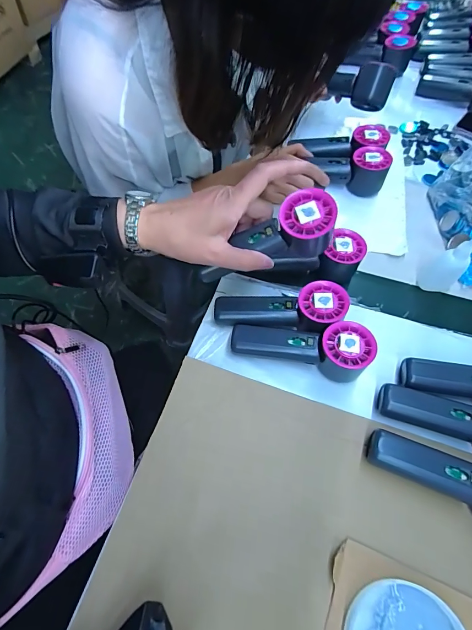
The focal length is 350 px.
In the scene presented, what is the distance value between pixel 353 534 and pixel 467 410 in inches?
6.77

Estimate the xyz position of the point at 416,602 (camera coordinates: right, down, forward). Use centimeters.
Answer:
(15.5, 25.1, 30.4)

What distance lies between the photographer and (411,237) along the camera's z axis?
0.536 m

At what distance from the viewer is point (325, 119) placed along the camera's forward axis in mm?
683

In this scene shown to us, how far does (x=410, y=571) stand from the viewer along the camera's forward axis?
0.321 metres

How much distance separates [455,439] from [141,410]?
0.556 meters

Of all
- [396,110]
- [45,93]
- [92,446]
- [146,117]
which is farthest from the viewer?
[45,93]

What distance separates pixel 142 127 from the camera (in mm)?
423

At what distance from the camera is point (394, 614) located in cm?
30.2

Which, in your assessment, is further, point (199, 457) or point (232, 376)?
point (232, 376)

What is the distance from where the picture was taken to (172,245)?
340 millimetres

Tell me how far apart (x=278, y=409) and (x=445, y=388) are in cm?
18.3

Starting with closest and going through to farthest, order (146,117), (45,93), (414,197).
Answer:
(146,117), (414,197), (45,93)

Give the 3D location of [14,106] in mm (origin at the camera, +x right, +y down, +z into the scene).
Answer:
(-1186, -1106, 1809)

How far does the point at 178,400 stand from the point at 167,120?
1.169ft

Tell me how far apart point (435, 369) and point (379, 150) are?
34.8 centimetres

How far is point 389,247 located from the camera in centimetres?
52.3

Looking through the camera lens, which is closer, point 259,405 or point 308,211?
point 308,211

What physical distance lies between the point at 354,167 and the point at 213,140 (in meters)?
0.250

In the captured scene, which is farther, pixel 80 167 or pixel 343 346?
pixel 80 167

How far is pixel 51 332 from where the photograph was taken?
423 mm

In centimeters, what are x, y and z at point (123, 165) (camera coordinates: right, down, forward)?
(-15.0, -19.7, 45.5)

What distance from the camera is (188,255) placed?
347mm
